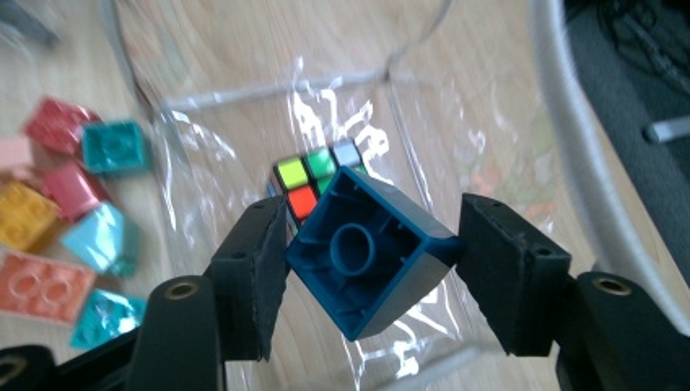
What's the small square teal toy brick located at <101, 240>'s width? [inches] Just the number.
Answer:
1.5
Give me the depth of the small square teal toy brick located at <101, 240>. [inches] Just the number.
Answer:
7.9
